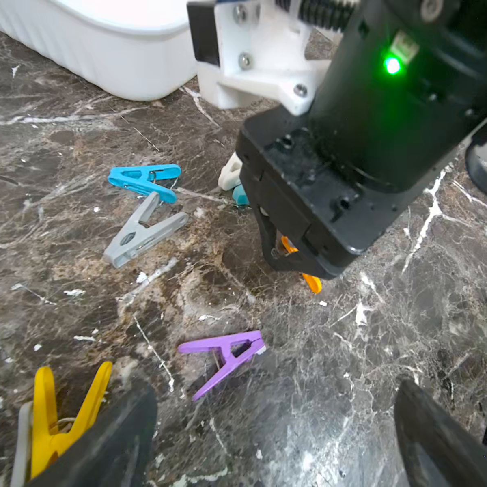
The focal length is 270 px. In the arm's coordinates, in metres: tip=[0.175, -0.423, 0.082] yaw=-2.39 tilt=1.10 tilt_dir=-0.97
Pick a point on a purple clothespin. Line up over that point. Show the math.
Purple clothespin: at (224, 358)
Spot straight below the gripper: (235, 415)
Offset right in the image ~ -0.011 m
Offset up in the image ~ 0.025 m
Image right, in the arm's axes = (cos(yaw), sin(yaw)) = (cos(-2.39), sin(-2.39)) = (-0.731, -0.683)
Image up, in the arm's axes = (-sin(yaw), cos(yaw)) = (0.683, -0.731)
Move = offset right * image right + offset up * image up = -0.011 * (-0.731, -0.683) + 0.025 * (0.683, -0.731) = (0.025, -0.011) m
Goal = tip + move = (0.175, -0.423) + (0.025, -0.011) = (0.200, -0.434) m
Length of the move = sqrt(0.025**2 + (-0.011)**2) = 0.027 m
Lined up to begin with (within 0.02 m)? 0.027 >= 0.02, so no
